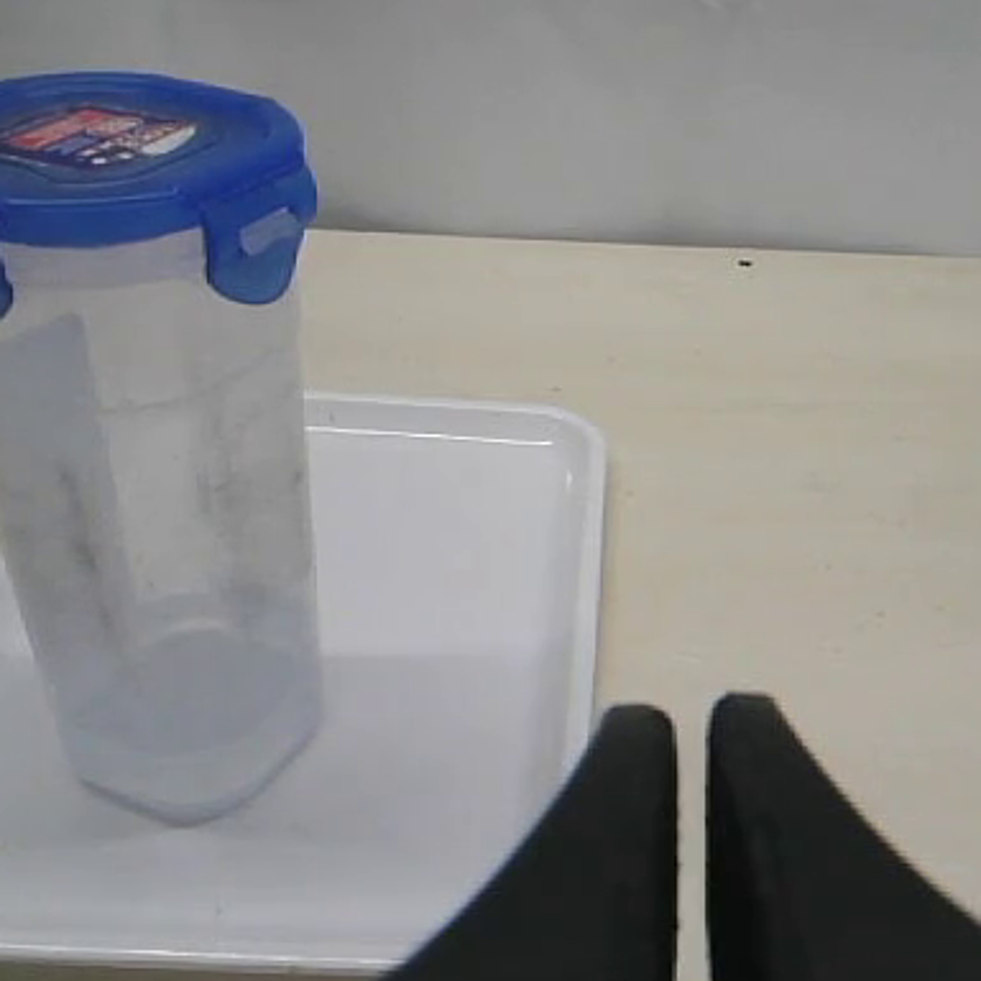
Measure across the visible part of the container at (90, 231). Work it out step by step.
Physical span: about 18.1 cm
Edges: (84, 75), (91, 785)
Span in pixels = sqrt((91 - 84)^2 + (785 - 75)^2) = 710 px
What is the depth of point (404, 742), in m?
0.377
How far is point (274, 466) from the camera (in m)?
0.296
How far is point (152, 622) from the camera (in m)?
0.302
